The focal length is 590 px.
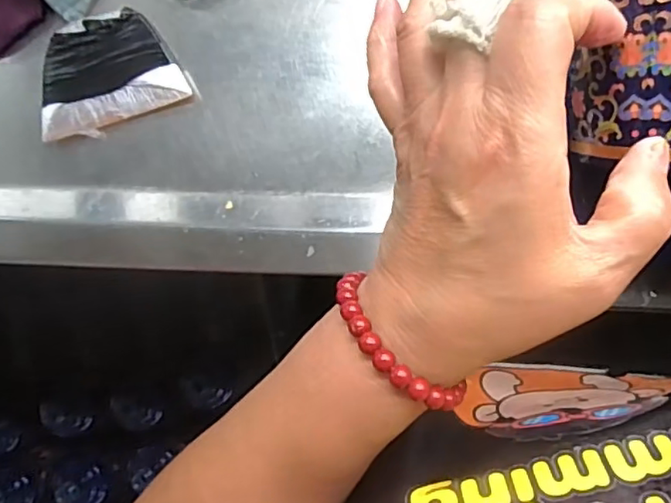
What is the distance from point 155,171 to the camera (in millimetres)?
352

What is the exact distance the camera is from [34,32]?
1.215 ft

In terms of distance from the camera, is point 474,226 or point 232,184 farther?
point 232,184

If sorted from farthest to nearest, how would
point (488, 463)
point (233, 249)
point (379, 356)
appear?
point (233, 249) > point (488, 463) > point (379, 356)

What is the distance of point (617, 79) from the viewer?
7.55 inches

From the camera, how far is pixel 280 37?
334mm

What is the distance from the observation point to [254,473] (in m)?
0.240

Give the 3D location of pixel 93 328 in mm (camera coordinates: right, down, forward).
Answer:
(-323, 105, 886)

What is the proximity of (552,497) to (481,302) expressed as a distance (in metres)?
0.079

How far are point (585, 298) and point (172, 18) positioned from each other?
28.2cm

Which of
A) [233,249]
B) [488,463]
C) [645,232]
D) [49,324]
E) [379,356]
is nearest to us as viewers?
[645,232]

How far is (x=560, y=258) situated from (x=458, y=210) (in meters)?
0.034

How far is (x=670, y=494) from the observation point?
187mm

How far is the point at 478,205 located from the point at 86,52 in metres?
0.266

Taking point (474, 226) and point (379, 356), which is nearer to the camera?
point (474, 226)

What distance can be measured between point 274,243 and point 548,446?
173mm

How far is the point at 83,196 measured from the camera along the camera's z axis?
364 millimetres

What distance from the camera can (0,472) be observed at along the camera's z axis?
91.5 cm

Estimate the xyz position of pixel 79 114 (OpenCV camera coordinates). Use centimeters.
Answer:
(-13.7, -7.6, 35.3)

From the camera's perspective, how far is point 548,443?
8.88 inches

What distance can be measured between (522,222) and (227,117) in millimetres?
216

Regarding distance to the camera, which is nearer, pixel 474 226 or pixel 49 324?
pixel 474 226

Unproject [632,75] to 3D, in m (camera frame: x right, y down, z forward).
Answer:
(0.102, -0.061, 0.187)
